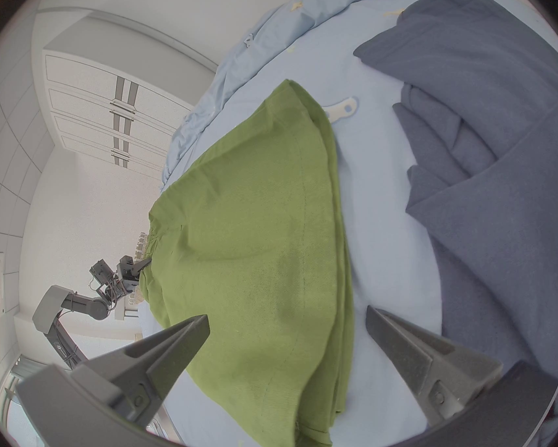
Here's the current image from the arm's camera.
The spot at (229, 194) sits 7.1 in from the camera.
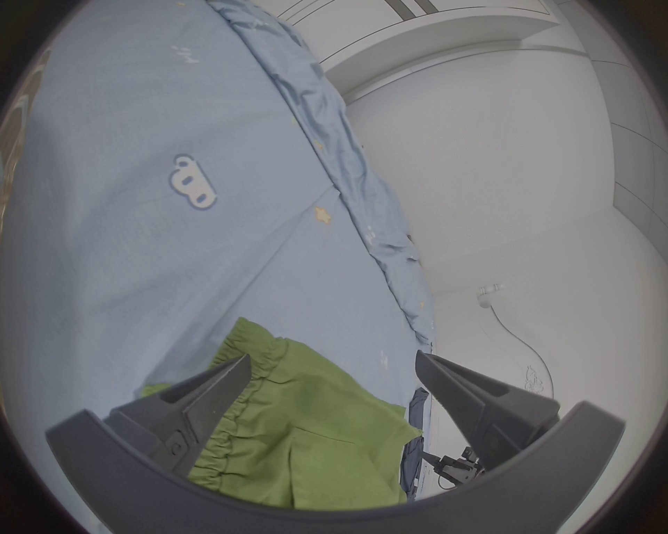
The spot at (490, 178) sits 39.7 in from the camera.
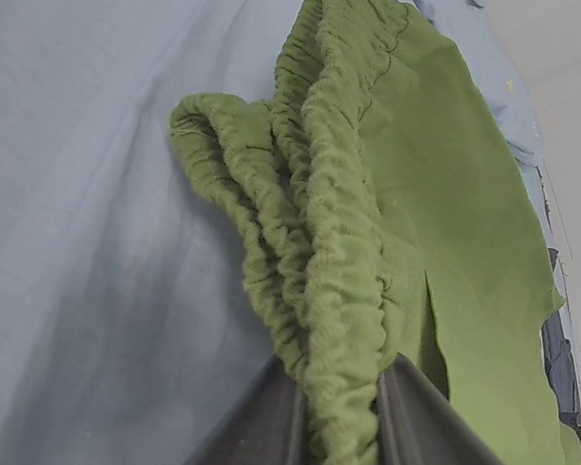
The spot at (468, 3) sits 20.6 in from the camera.
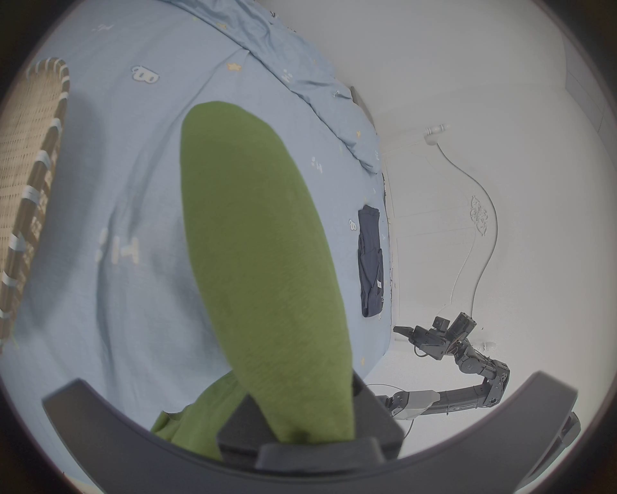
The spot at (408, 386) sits 26.7 in from the camera.
